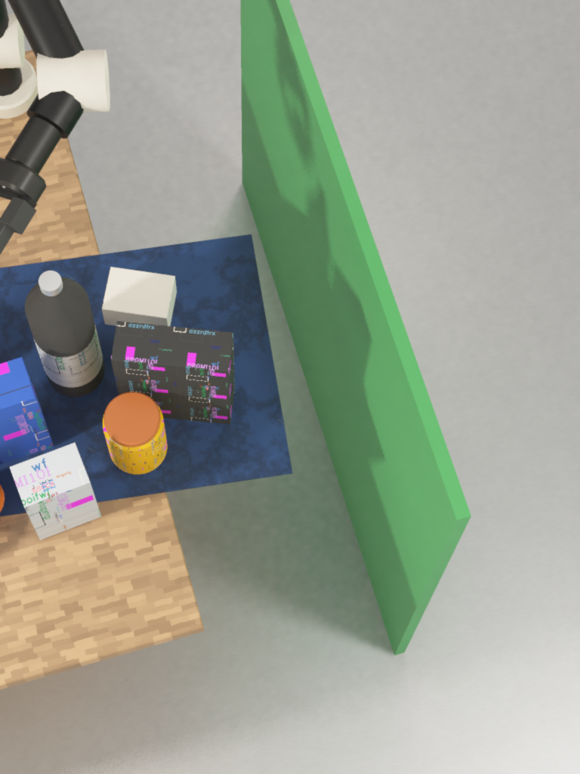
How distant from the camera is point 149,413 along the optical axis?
2080 mm

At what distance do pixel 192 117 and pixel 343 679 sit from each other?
122.5 centimetres

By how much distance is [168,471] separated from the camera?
2.19 metres

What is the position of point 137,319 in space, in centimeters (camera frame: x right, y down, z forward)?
(-22.9, -10.2, 223.3)

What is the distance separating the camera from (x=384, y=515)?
2.45 m

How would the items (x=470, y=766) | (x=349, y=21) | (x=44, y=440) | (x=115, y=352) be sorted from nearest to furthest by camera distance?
1. (x=115, y=352)
2. (x=44, y=440)
3. (x=470, y=766)
4. (x=349, y=21)

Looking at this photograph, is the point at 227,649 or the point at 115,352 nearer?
the point at 115,352

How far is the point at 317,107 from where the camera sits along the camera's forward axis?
7.003ft

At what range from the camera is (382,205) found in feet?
10.10

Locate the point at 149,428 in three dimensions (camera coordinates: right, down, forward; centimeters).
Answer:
(-19.7, 5.8, 207.2)

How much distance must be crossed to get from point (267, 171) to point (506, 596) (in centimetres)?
90.7

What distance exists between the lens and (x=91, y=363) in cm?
214.4

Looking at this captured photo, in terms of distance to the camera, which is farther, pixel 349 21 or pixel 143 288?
pixel 349 21

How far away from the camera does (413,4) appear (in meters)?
3.26

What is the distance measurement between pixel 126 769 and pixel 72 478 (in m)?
0.85

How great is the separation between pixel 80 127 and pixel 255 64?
0.71 metres

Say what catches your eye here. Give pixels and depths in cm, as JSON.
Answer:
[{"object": "jar", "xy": [135, 432], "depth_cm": 206.9}]

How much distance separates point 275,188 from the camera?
8.778 feet
